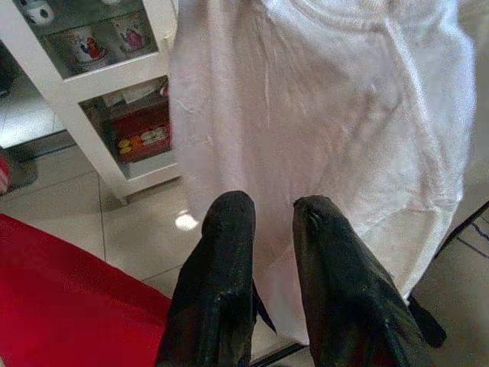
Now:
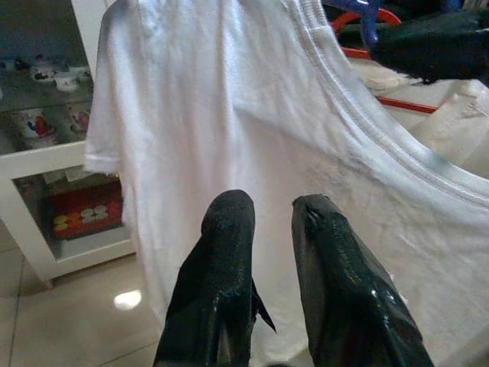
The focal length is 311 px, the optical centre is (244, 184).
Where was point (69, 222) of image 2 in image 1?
[132, 146]
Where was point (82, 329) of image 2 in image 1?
[157, 238]
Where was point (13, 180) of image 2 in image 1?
[79, 104]
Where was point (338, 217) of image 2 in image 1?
on the gripper
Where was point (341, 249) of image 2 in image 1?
on the gripper
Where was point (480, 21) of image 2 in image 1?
out of view
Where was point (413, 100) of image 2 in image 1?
out of view
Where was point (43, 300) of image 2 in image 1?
[121, 215]
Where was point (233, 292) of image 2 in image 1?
on the gripper
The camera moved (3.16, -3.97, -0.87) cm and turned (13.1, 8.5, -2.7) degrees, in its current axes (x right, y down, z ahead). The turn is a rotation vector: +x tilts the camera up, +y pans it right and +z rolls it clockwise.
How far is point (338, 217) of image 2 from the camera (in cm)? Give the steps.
Match in image 1: it moves with the camera, so can't triangulate
Depth ≈ 7.8 cm
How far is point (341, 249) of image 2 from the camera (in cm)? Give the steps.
Match in image 1: it moves with the camera, so can't triangulate
Depth ≈ 6.7 cm
